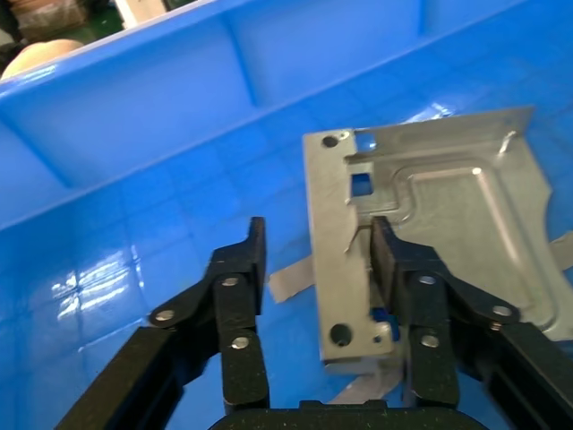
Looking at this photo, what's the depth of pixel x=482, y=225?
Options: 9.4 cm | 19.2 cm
19.2 cm
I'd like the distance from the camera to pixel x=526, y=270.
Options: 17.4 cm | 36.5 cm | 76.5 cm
17.4 cm
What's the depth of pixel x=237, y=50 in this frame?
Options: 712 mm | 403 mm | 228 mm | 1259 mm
228 mm
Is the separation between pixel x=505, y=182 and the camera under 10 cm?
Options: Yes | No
No
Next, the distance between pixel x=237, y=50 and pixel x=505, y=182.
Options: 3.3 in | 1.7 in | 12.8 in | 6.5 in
6.5 in
